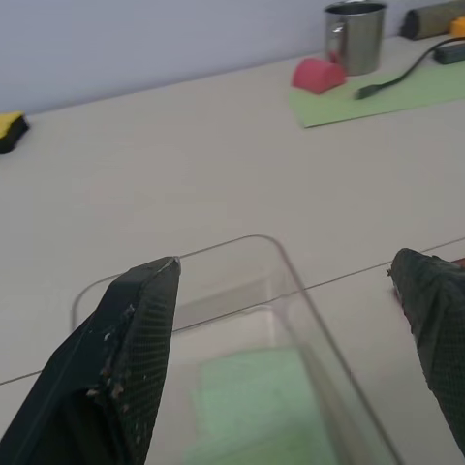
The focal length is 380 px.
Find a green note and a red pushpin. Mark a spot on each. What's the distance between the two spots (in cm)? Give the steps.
Green note: at (312, 108), depth ≈ 42.8 cm
Red pushpin: at (317, 77), depth ≈ 45.1 cm
Gap in the image plane ≈ 4.7 cm
Depth gap = 45.1 − 42.8 = 2.3 cm
Total distance = √(gap in the image plane² + depth gap²) = √(4.7² + 2.3²) = 5.2 cm
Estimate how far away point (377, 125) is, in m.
0.382
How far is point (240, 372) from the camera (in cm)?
18.2
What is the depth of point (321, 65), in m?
0.454
